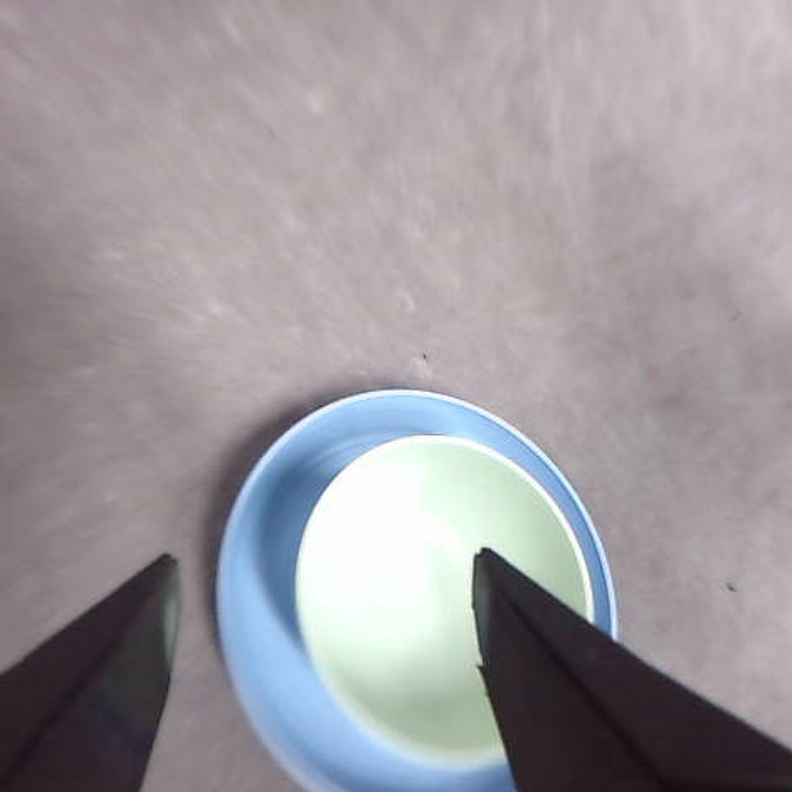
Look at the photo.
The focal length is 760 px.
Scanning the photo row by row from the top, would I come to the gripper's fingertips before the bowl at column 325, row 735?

Yes

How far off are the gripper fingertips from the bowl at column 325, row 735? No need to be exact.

Roughly 25 cm

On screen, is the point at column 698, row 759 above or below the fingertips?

Below

